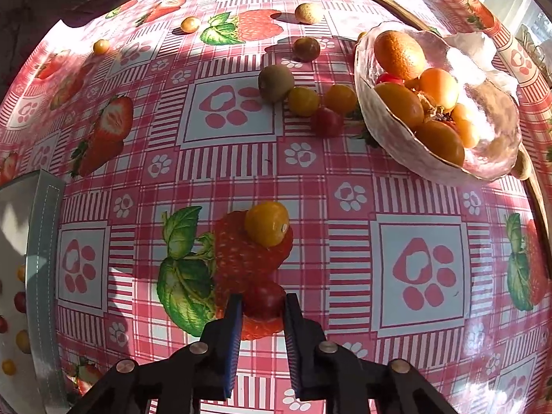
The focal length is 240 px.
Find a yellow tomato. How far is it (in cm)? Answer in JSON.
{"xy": [303, 100], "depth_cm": 13.7}
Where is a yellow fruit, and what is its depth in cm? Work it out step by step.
Pixel: (266, 223)
Endpoints: (266, 201), (266, 247)
Span in pixels = 247 − 201 = 46 px
Physical span ≈ 2.4 cm
Distance from the camera = focal length × physical span ÷ span in pixels = 240 × 2.4 ÷ 46 = 12.5 cm
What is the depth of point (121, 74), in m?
0.19
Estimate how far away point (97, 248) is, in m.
0.16
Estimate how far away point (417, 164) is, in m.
0.11
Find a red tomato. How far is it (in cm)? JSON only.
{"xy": [327, 123], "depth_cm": 13.3}
